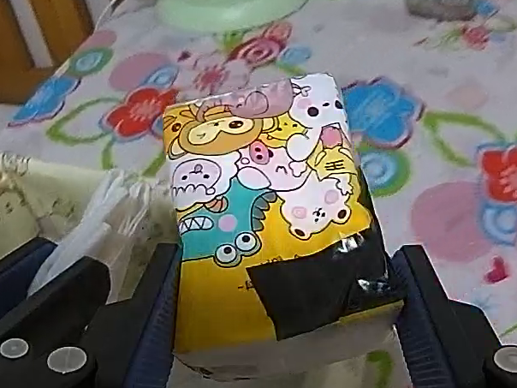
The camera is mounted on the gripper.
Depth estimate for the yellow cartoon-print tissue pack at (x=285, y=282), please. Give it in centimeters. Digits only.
10.7

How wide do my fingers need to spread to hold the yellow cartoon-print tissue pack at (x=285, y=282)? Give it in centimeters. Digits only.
4.4

